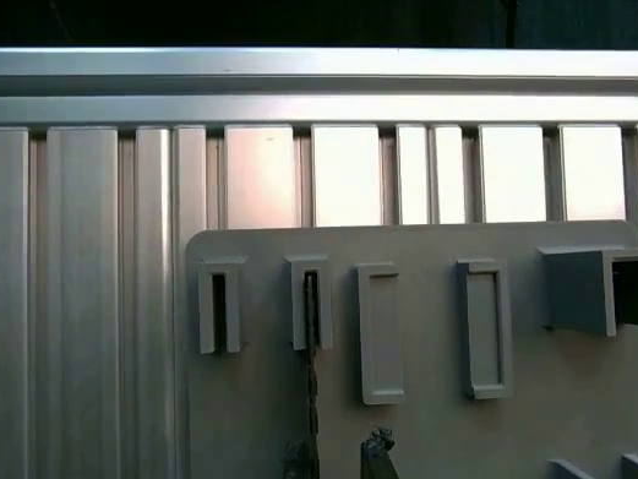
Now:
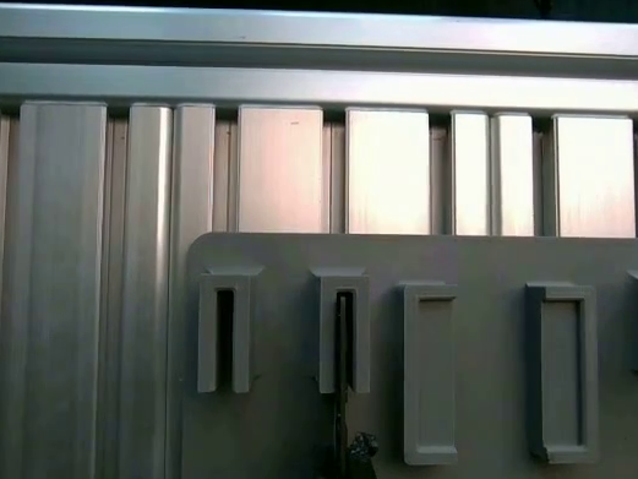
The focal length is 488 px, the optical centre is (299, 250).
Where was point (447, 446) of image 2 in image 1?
[396, 389]
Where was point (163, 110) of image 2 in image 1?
[163, 132]
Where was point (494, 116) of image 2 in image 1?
[431, 128]
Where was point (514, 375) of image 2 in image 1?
[449, 333]
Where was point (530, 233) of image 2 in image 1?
[462, 220]
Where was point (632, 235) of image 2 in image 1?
[542, 219]
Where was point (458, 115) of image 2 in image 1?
[402, 128]
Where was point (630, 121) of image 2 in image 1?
[540, 129]
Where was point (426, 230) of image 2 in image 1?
[378, 221]
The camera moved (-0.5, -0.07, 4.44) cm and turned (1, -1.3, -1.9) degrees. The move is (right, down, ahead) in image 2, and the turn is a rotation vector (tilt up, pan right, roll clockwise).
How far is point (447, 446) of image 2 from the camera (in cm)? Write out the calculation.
In image 1: (396, 389)
Lens distortion: small
With the camera's turn undone = (396, 389) rotated by (-1, 1.3, 1.9) degrees = (403, 402)
Parallax in x = 403 - 447 = -44 px
Pixels from centre = 403 - 299 = 104 px
Depth = (focal length * move right - pixels from centre * move ahead) / parallax = (488 * (-0.5) - 104 * 4.44) / (-44) = (-244 - 461.76) / (-44) = -705.76 / (-44) = 16.0 cm
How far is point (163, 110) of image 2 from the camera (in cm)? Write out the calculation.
In image 1: (163, 132)
Lens distortion: small
With the camera's turn undone = (163, 132) rotated by (-1, 1.3, 1.9) degrees = (179, 137)
Parallax in y = 137 - 110 = 27 px
Pixels from centre = 137 - 250 = -113 px
Depth = (focal length * move down - pixels from centre * move ahead) / parallax = (488 * (-0.07) - (-113) * 4.44) / 27 = (-34.16 - (-501.72)) / 27 = 467.56 / 27 = 17.3 cm
